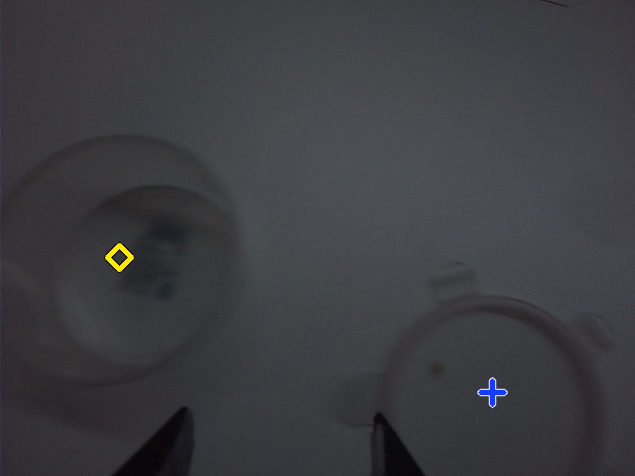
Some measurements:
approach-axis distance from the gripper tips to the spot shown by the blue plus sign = 157 millimeters
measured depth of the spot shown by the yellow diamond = 345 millimeters
